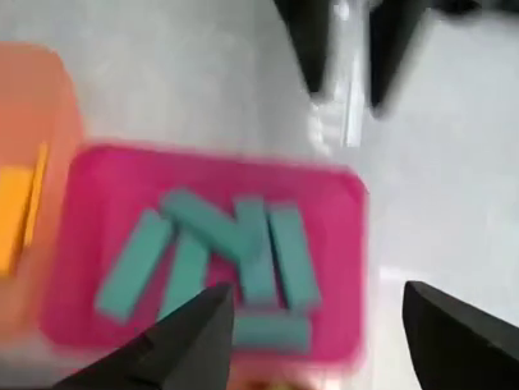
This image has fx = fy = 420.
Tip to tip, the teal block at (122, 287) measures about 7.6 cm.
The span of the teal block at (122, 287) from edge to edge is 2.6 cm.
